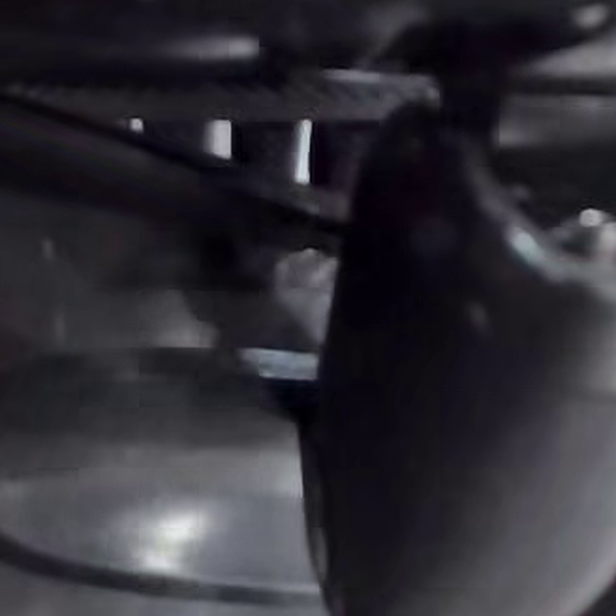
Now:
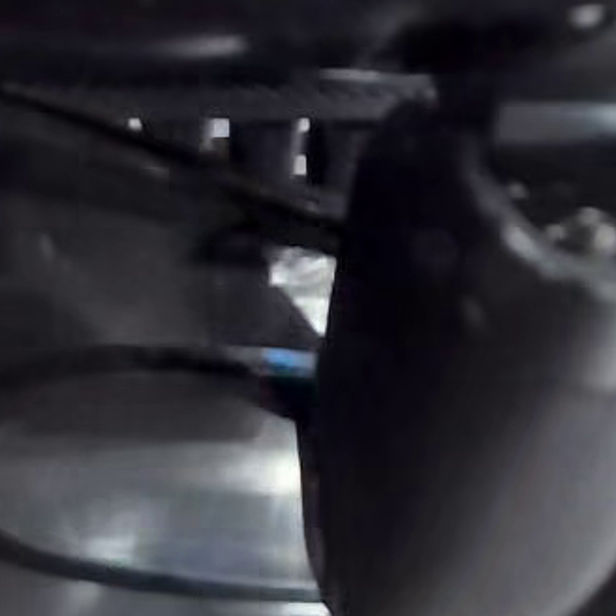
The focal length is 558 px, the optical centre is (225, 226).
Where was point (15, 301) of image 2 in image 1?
moved
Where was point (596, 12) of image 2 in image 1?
on the gripper
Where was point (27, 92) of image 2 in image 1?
on the gripper
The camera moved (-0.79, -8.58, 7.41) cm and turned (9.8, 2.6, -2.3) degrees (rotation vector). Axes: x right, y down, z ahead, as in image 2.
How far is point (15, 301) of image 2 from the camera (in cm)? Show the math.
Same point in image 1: it moved, so can't triangulate
Estimated depth ≈ 8.2 cm
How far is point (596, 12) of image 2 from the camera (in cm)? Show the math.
Same point in image 1: it moves with the camera, so can't triangulate
Estimated depth ≈ 5.0 cm
